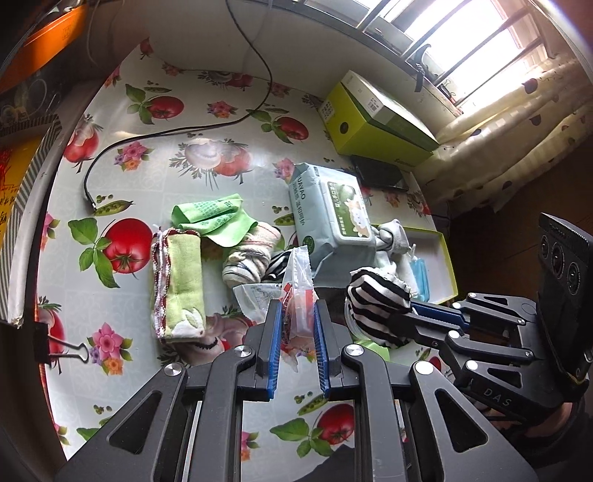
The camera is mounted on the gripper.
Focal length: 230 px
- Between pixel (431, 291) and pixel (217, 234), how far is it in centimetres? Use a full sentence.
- In the real scene, pixel (217, 234) and pixel (431, 291) are separated by 42.9 centimetres, point to point.
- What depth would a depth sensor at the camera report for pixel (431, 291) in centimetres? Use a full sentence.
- In this image, the depth of pixel (431, 291) is roughly 41.9 centimetres.
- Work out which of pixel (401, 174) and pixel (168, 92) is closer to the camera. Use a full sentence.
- Of the two, pixel (401, 174) and pixel (168, 92), the one nearest the camera is pixel (168, 92).
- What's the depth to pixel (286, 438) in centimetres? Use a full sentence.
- Along the camera's viewing axis, pixel (286, 438) is 21.2 centimetres out.
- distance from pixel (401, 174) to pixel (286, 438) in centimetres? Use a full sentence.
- The distance of pixel (401, 174) from pixel (286, 438) is about 58.9 centimetres.
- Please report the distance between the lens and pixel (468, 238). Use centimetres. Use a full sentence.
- Pixel (468, 238) lies at roughly 90.4 centimetres from the camera.
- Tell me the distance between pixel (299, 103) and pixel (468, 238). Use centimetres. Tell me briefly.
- Straight-line distance, pixel (299, 103) to pixel (468, 238): 101.6 centimetres.
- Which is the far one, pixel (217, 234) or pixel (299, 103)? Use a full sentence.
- Looking at pixel (217, 234) and pixel (299, 103), the one further back is pixel (299, 103).
